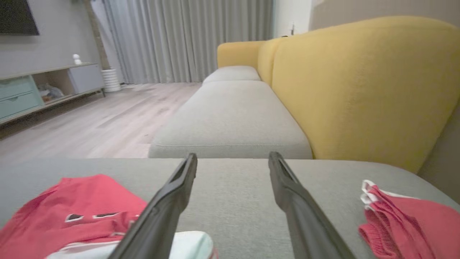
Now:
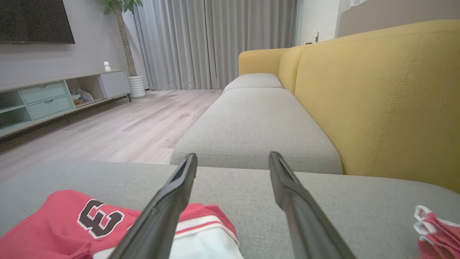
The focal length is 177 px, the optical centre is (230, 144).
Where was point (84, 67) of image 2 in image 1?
[51, 61]
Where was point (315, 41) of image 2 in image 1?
[291, 34]
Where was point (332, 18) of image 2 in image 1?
[306, 11]
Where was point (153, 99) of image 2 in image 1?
[130, 93]
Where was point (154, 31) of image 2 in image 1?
[127, 21]
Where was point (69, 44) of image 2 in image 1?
[33, 36]
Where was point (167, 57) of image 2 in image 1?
[143, 49]
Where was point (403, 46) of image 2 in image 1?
[360, 40]
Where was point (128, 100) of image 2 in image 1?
[102, 95]
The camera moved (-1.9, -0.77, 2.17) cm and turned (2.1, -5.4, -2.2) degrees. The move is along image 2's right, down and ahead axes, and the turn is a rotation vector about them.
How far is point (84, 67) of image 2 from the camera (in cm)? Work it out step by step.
Same point in image 1: (51, 61)
Lens distortion: too large to triangulate
Depth: about 233.6 cm
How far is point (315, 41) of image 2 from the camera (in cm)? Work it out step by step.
Same point in image 1: (291, 34)
Lens distortion: small
Without the rotation = (291, 34) rotated by (-2.1, 5.4, 2.2) degrees = (313, 42)
Parallax in x = 313 - 315 = -2 px, too small to triangulate
Depth: about 190.9 cm
